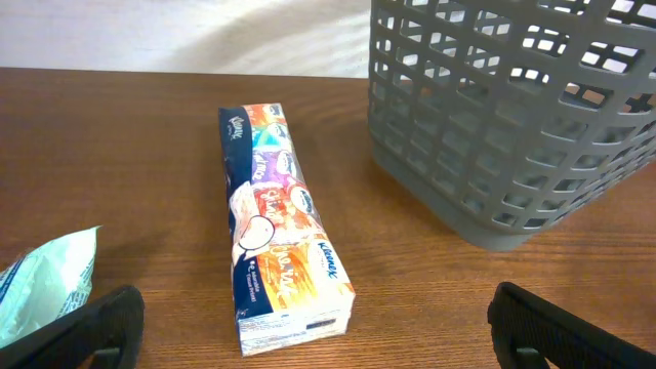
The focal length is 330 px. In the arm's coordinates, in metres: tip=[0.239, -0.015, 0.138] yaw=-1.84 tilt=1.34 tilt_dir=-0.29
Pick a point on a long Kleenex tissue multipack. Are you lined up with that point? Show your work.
Long Kleenex tissue multipack: at (292, 288)
Spot straight below the gripper: below the picture
Error right in the picture: about -0.014 m
Error up in the picture: about 0.066 m
Picture right, in the arm's axes = (cos(yaw), sin(yaw)) = (cos(-1.84), sin(-1.84)) = (-0.266, -0.964)
Picture up, in the arm's axes = (-sin(yaw), cos(yaw)) = (0.964, -0.266)
Move = error right * picture right + error up * picture up = -0.014 * (-0.266, -0.964) + 0.066 * (0.964, -0.266) = (0.067, -0.004) m
New position = tip + move = (0.239, -0.015) + (0.067, -0.004) = (0.306, -0.019) m
Length of the move = sqrt(0.067^2 + (-0.004)^2) = 0.067 m
Lined up (within 0.02 m)? 0.067 >= 0.02, so no
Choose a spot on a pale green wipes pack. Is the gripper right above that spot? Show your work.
Pale green wipes pack: at (46, 280)
Spot straight below the gripper: below the picture
Error right in the picture: about -0.174 m
Error up in the picture: about 0.072 m
Picture right, in the arm's axes = (cos(yaw), sin(yaw)) = (cos(-1.84), sin(-1.84)) = (-0.266, -0.964)
Picture up, in the arm's axes = (-sin(yaw), cos(yaw)) = (0.964, -0.266)
Move = error right * picture right + error up * picture up = -0.174 * (-0.266, -0.964) + 0.072 * (0.964, -0.266) = (0.116, 0.149) m
New position = tip + move = (0.239, -0.015) + (0.116, 0.149) = (0.355, 0.134) m
Length of the move = sqrt(0.116^2 + 0.149^2) = 0.189 m
Lined up (within 0.02 m)? 0.189 >= 0.02, so no
